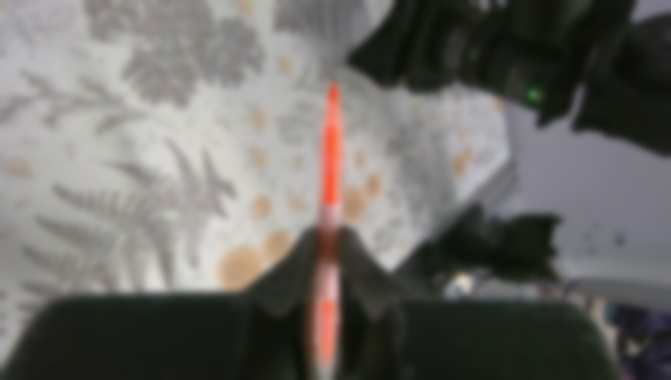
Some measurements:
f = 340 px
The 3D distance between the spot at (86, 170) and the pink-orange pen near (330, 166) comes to 17.5 cm.
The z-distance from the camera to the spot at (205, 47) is 26.5 cm.
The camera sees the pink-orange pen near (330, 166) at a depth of 13.1 cm.
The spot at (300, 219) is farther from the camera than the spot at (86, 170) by 11.9 cm.
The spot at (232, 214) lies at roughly 28.1 cm from the camera.
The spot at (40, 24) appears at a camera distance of 19.7 cm.
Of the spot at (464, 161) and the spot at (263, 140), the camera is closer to the spot at (263, 140).
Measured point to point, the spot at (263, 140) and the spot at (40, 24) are 15.9 cm apart.
